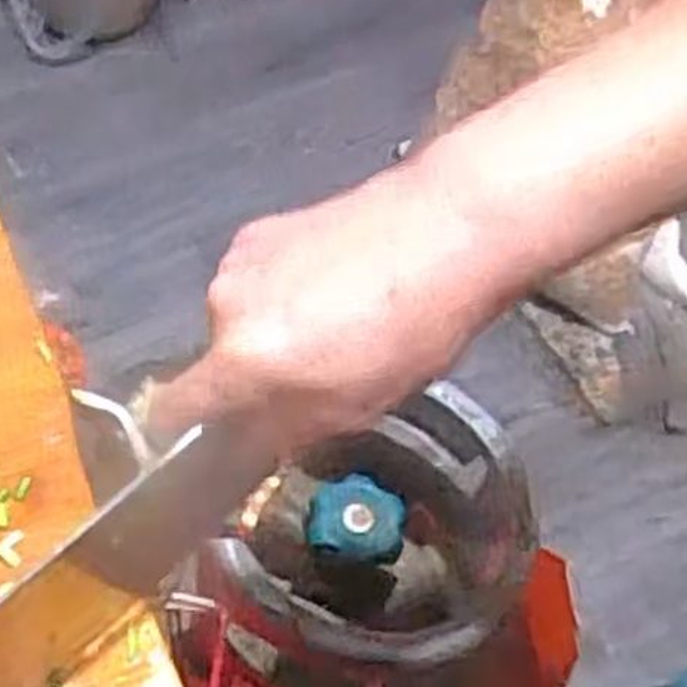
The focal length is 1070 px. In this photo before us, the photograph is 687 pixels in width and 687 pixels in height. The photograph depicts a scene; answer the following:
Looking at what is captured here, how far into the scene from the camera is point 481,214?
0.336m

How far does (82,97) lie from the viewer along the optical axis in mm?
1592

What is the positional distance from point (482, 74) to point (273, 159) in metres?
0.401

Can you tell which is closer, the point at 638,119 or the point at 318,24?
the point at 638,119

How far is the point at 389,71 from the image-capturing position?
186.7 centimetres

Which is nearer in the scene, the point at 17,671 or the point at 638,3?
the point at 17,671

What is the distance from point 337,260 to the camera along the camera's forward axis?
340mm

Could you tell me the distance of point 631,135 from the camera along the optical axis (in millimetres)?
344

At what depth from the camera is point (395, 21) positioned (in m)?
1.920

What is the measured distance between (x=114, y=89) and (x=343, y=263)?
4.507 feet

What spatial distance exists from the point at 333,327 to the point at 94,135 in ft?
4.356

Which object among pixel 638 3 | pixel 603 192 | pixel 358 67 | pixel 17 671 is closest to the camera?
pixel 603 192

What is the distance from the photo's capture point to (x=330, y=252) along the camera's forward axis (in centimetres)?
34.2

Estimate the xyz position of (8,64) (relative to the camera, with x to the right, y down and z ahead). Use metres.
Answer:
(-0.527, -0.441, 1.610)

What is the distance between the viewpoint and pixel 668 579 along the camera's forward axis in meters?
1.389

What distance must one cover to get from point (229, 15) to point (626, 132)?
152.1 cm

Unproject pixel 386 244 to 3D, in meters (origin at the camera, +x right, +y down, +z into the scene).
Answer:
(0.013, -0.031, 0.339)

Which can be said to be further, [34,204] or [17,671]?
[34,204]

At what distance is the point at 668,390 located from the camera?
1495mm

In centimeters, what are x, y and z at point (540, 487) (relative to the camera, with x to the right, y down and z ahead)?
(23.7, 17.3, 142.4)

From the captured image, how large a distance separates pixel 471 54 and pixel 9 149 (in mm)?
672

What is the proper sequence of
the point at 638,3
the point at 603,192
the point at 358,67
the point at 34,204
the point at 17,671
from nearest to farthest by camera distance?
the point at 603,192, the point at 17,671, the point at 638,3, the point at 34,204, the point at 358,67

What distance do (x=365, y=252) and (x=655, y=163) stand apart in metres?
0.092
